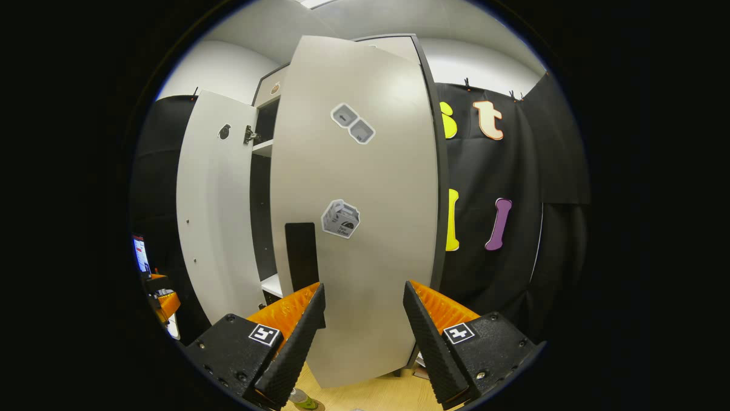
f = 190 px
Q: Now find how far point (380, 215) is from point (492, 215).
(A) 60 inches
(B) 247 inches
(C) 30 inches
(D) 122 inches
A: C
Q: For this image, determine the depth of point (436, 300).
(A) 7 inches
(B) 4 inches
A: B
Q: I want to know how far point (492, 215) is from the camera.
(A) 29 inches
(B) 43 inches
(C) 62 inches
A: A
Q: 20 inches — is point (417, 139) closer than that to the camera?
(A) No
(B) Yes
A: B
Q: Let me know the depth of point (380, 215).
(A) 42 inches
(B) 12 inches
(C) 22 inches
(D) 6 inches
A: B
Q: how far is point (430, 141) from point (493, 190) in real life
(A) 90 inches
(B) 40 inches
(C) 27 inches
(D) 60 inches
A: C
Q: At what distance from the camera does point (269, 257) appear?
(A) 6 inches
(B) 21 inches
(C) 11 inches
(D) 39 inches
A: B
Q: I need to know: is point (493, 190) nearer the camera than point (430, 141) is?
(A) No
(B) Yes
A: A
